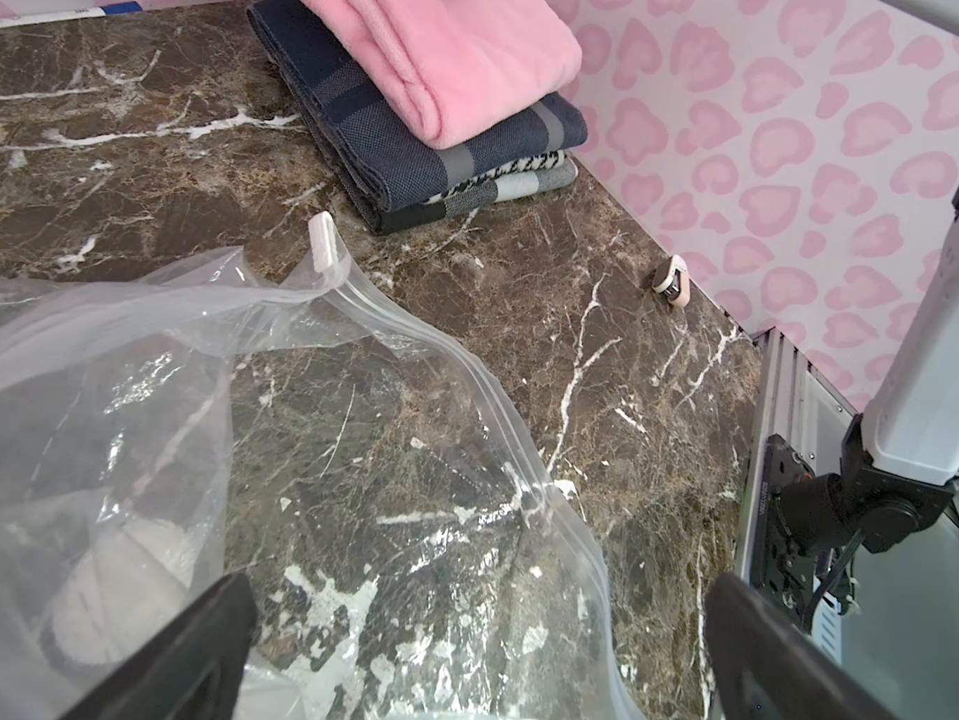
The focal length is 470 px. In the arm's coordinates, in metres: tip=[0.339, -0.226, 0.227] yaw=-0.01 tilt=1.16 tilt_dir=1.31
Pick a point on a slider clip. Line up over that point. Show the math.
Slider clip: at (323, 242)
Where the gripper would land: (280, 656)
Error right in the image: about -0.036 m, ignoring height (the point only appears right of the landing spot because of the viewpoint)
Error up in the image: about 0.174 m
Image right, in the arm's axes = (cos(yaw), sin(yaw)) = (cos(-0.01), sin(-0.01)) = (1.000, -0.010)
Image up, in the arm's axes = (-sin(yaw), cos(yaw)) = (0.010, 1.000)
Move = error right * image right + error up * image up = -0.036 * (1.000, -0.010) + 0.174 * (0.010, 1.000) = (-0.034, 0.174) m
Target = tip + move = (0.339, -0.226) + (-0.034, 0.174) = (0.305, -0.052) m
Length of the move = sqrt((-0.034)^2 + 0.174^2) = 0.177 m
Lined up before moving (within 0.02 m)? 0.177 >= 0.02, so no
